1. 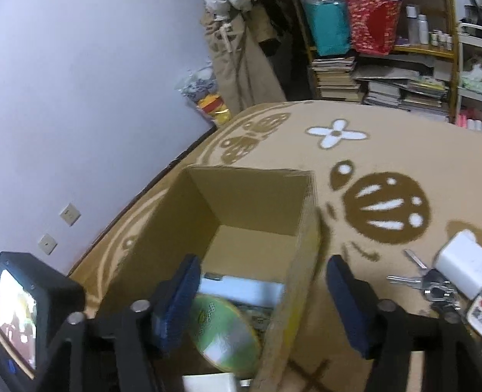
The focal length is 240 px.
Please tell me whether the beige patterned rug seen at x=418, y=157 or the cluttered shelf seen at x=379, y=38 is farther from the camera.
The cluttered shelf
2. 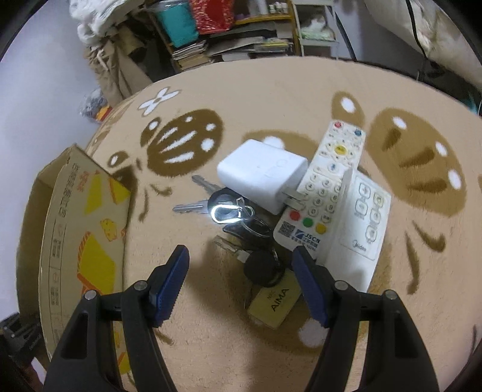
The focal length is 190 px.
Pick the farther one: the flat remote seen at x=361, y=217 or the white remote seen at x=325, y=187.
The white remote
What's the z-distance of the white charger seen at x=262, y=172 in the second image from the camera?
Approx. 141mm
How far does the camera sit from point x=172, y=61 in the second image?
Approx. 800mm
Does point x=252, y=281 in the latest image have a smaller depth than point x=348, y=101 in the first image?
Yep
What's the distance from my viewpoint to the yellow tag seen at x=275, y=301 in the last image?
Approx. 128mm
